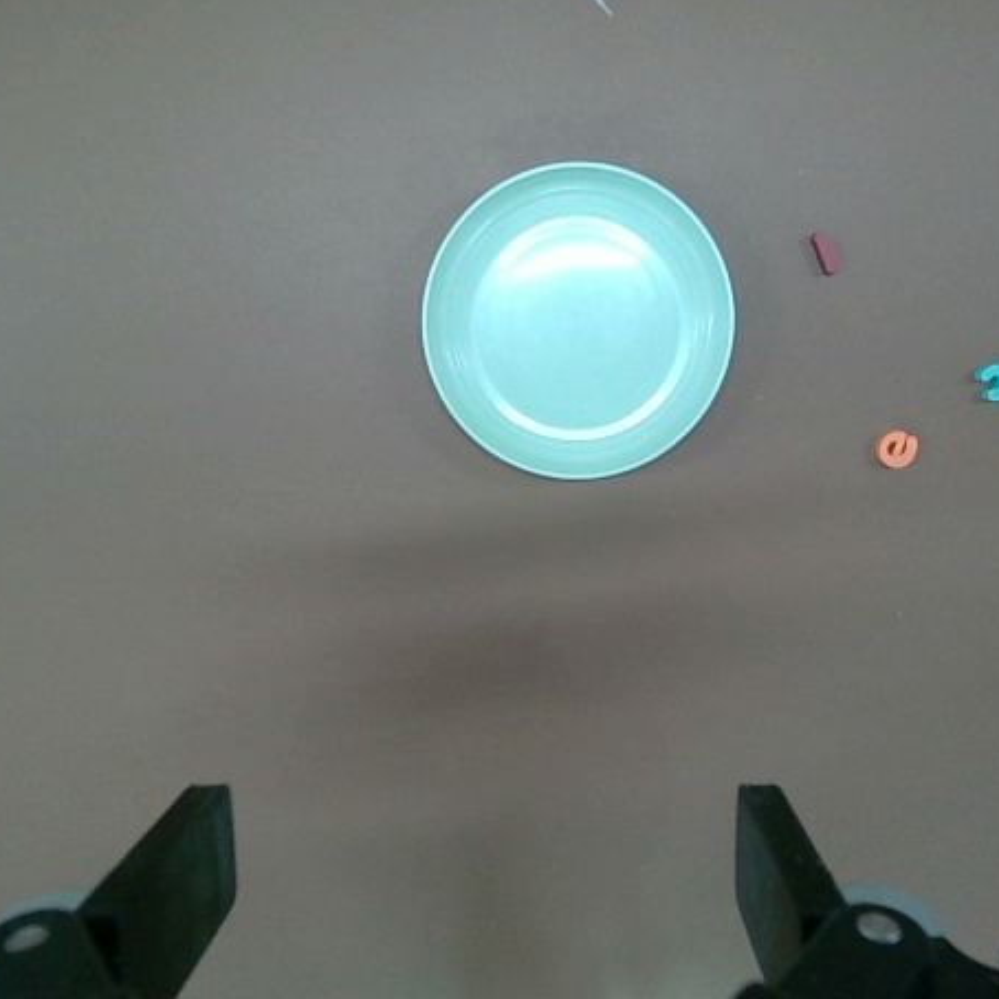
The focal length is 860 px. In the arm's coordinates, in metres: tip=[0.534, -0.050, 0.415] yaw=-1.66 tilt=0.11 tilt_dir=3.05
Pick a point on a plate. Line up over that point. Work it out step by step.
Plate: pixel (575, 304)
Spot straight below the gripper: (526, 454)
Error right in the picture ~ 0.034 m
Error up in the picture ~ 0.095 m
Picture right, in the arm's axes = (cos(yaw), sin(yaw)) = (cos(-1.66), sin(-1.66)) = (-0.089, -0.996)
Picture up, in the arm's axes = (-sin(yaw), cos(yaw)) = (0.996, -0.089)
Move = error right * picture right + error up * picture up = 0.034 * (-0.089, -0.996) + 0.095 * (0.996, -0.089) = (0.092, -0.042) m
Goal = tip + move = (0.534, -0.050) + (0.092, -0.042) = (0.626, -0.092) m
Length of the move = sqrt(0.092**2 + (-0.042)**2) = 0.101 m
Lined up before moving (within 0.02 m)? 0.101 >= 0.02, so no
